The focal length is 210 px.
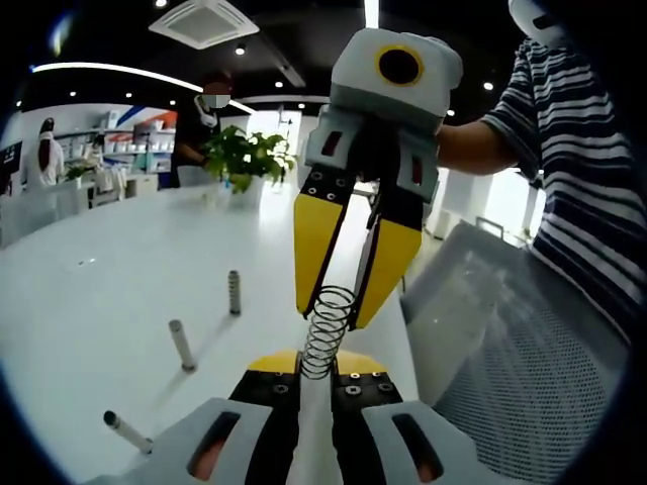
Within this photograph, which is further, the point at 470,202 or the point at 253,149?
the point at 470,202

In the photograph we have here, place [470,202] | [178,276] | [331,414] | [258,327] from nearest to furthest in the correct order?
[331,414] → [258,327] → [178,276] → [470,202]

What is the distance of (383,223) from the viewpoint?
0.293 ft

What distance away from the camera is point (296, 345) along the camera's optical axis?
0.216 meters

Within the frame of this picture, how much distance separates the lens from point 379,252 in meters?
0.084

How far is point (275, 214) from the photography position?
74.8cm

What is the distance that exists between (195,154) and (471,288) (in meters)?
1.418

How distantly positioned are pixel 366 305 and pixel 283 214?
0.721 metres

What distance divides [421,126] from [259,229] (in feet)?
1.651

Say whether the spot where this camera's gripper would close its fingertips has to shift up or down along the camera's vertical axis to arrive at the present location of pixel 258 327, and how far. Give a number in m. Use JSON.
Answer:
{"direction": "down", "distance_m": 0.031}

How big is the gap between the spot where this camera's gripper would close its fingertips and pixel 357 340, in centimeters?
13.7

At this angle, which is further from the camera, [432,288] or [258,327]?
[432,288]

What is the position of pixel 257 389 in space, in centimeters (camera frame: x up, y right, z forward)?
(-5.3, -2.4, 6.6)

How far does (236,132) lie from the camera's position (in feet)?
2.329

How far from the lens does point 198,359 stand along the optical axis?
0.166 meters

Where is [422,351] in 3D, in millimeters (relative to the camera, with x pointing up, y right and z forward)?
(-136, 139, 243)

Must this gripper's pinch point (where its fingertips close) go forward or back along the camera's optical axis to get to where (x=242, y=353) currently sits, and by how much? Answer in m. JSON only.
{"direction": "forward", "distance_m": 0.074}

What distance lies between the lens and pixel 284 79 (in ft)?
11.341

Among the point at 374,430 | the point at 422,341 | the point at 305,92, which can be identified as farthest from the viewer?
the point at 305,92

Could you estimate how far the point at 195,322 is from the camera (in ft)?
0.690

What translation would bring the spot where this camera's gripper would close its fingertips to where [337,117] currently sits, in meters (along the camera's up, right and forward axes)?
(0.143, 0.008, 0.001)

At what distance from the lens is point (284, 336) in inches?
8.84

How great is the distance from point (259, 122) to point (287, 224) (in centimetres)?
541.7

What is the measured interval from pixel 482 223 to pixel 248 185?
81.10 inches

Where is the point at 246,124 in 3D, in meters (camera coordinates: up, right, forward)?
(3.312, -1.932, 4.676)

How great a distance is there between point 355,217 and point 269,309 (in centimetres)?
71.0
